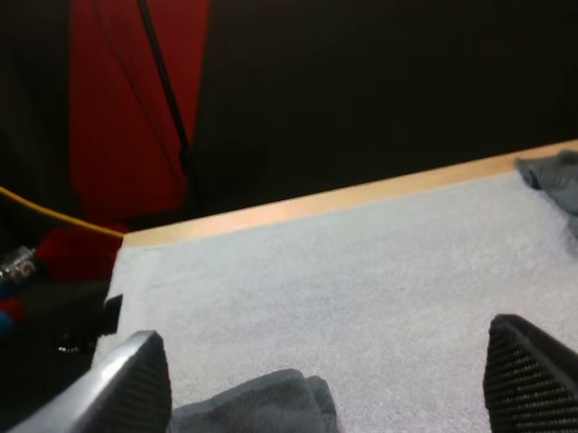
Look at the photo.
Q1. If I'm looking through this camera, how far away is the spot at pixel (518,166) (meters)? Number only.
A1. 0.826

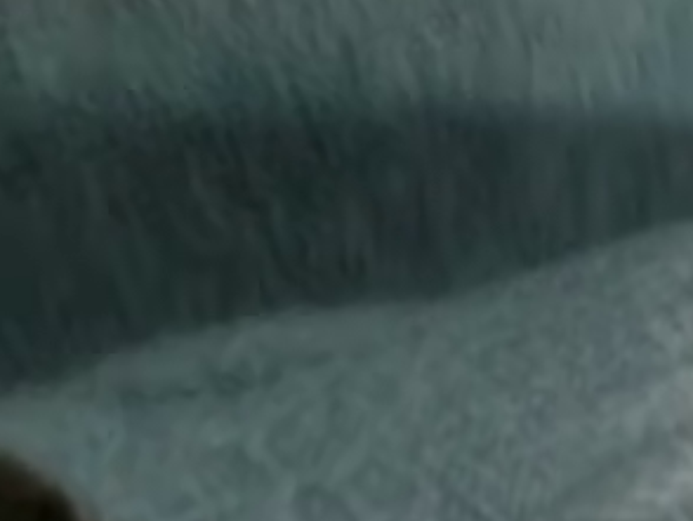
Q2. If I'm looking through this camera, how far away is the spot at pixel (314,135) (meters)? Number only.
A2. 0.114

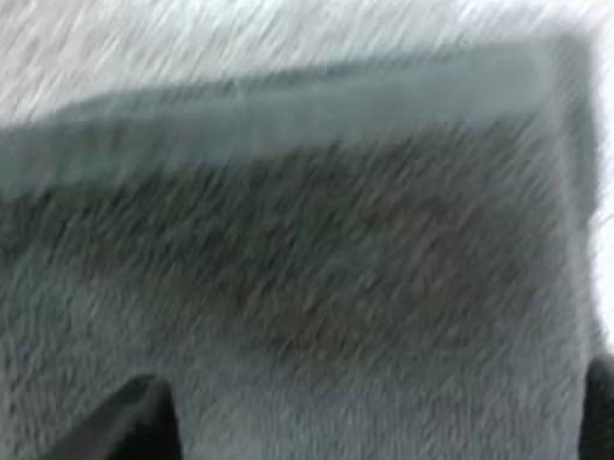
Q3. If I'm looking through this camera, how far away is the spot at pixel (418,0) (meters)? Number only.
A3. 0.187

